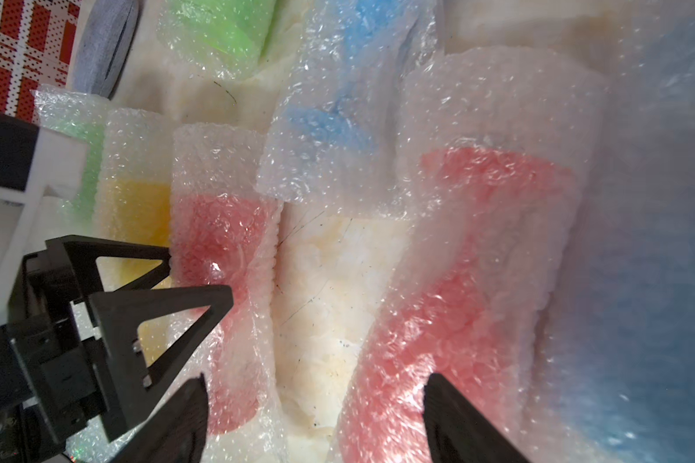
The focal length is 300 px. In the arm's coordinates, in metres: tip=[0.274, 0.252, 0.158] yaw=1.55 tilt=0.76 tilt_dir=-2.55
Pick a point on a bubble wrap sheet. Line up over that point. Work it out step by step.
Bubble wrap sheet: at (500, 109)
Where the gripper would land: (375, 354)
Gap right in the picture ≈ 0.063 m
Gap up in the picture ≈ 0.112 m
Picture right, in the arm's axes = (cos(yaw), sin(yaw)) = (cos(1.55), sin(1.55)) = (0.021, 1.000)
Picture up, in the arm's axes = (-sin(yaw), cos(yaw)) = (-1.000, 0.021)
Move = gap right × picture right + gap up × picture up = 0.063 × (0.021, 1.000) + 0.112 × (-1.000, 0.021) = (-0.111, 0.065) m
Target = tip + move = (0.274, 0.252) + (-0.111, 0.065) = (0.163, 0.317) m
Distance to move = √((-0.111)² + 0.065²) = 0.129 m
Already lined up (within 0.02 m)? 0.129 ≥ 0.02, so no
